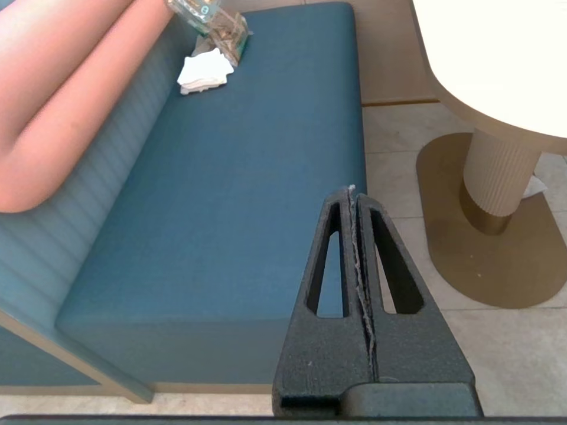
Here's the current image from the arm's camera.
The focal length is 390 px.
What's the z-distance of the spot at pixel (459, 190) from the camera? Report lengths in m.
1.210 metres.

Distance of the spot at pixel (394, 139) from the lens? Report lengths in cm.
141.5 centimetres, roughly.

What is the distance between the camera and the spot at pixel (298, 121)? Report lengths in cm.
About 88.5 centimetres from the camera.

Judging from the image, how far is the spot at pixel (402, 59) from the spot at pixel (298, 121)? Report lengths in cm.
~80.6 centimetres

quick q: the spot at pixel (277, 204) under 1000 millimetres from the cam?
Yes.

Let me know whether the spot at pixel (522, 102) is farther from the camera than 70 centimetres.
No.

